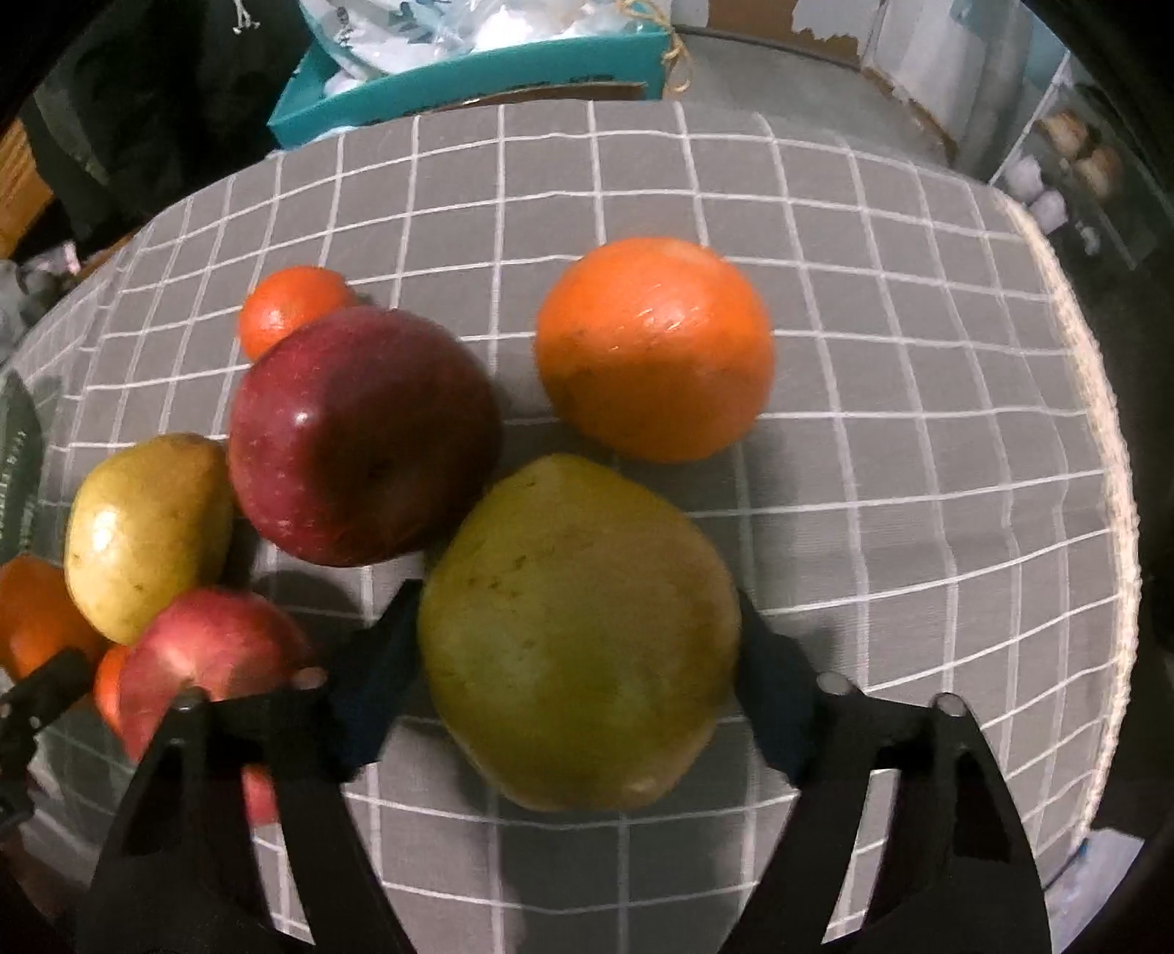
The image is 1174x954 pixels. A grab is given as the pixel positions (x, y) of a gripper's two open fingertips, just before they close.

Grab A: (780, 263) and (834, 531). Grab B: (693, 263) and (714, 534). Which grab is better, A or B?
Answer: B

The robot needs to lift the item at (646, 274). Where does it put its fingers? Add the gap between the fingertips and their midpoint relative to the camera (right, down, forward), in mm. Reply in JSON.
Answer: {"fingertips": [[500, 343], [794, 406]], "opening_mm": 84, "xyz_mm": [22, -28, 118]}

